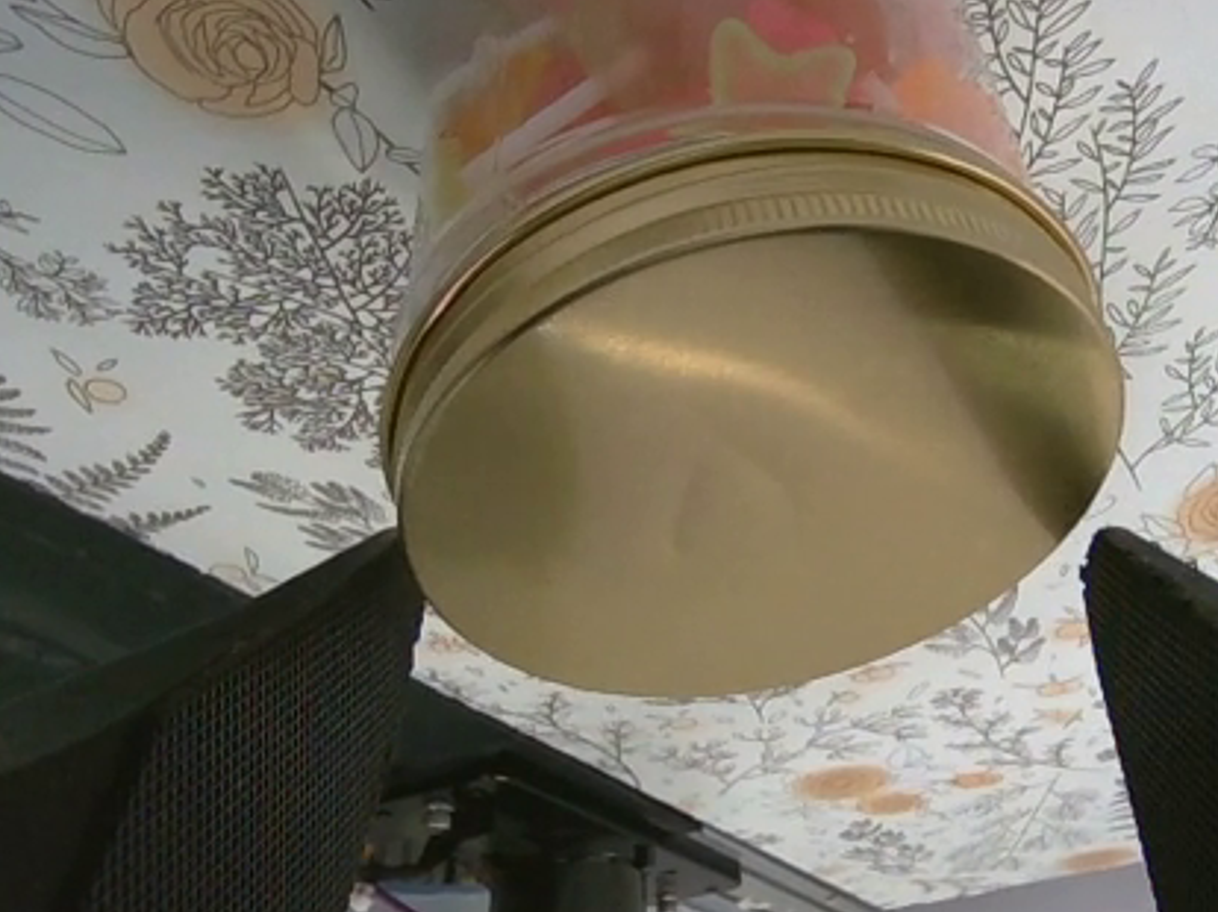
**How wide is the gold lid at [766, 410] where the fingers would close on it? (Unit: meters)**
0.072 m.

